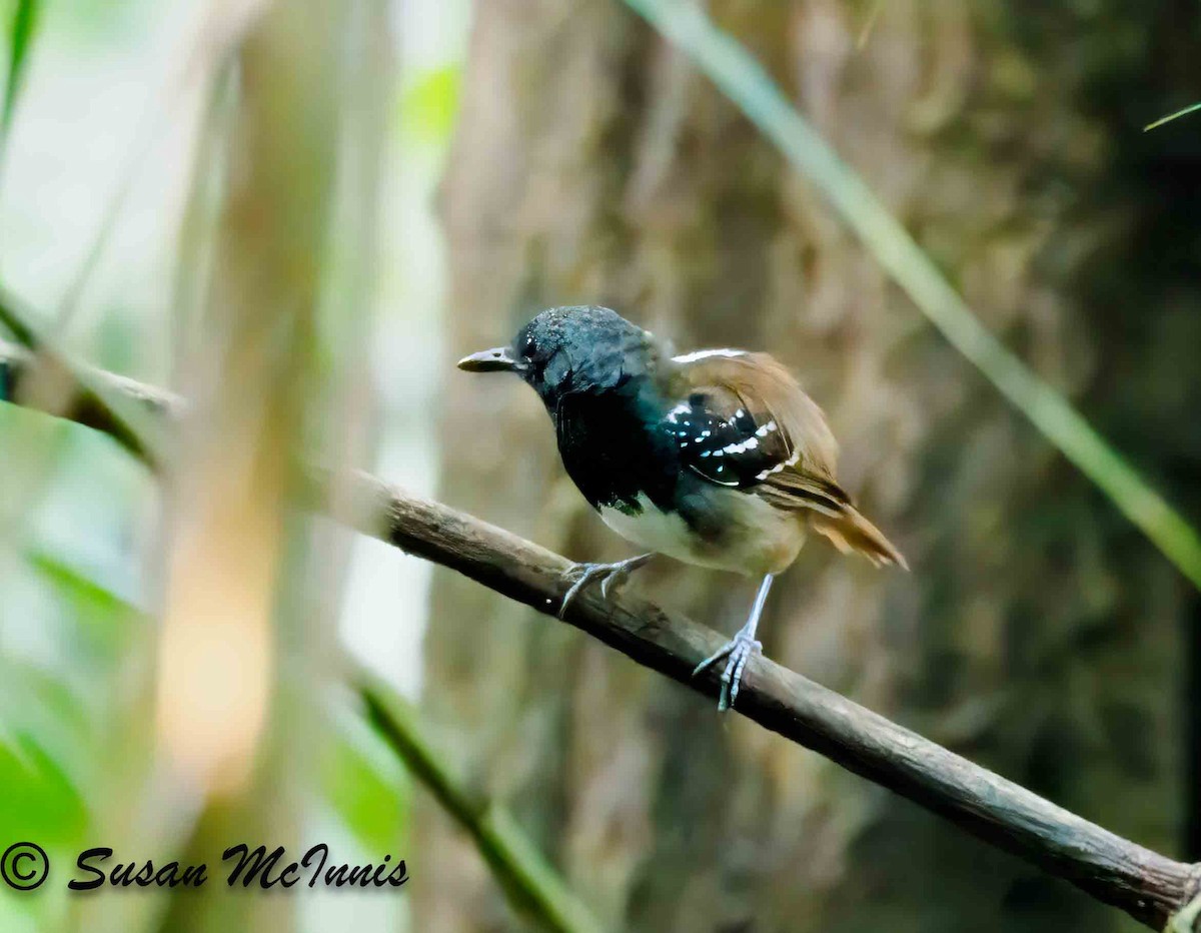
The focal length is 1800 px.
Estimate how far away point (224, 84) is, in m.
0.196
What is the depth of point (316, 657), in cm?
19.1
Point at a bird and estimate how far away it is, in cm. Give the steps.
Location: (686, 456)
Edge pixels: (523, 326), (906, 568)
Apparent size = √((906 - 523)² + (568 - 326)²) = 453 px
Real size ≈ 9.3 cm
Distance from the camera = focal length · real size / apparent size = 1800 · 9.3 / 453 = 37.0 cm
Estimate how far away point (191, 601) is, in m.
0.190
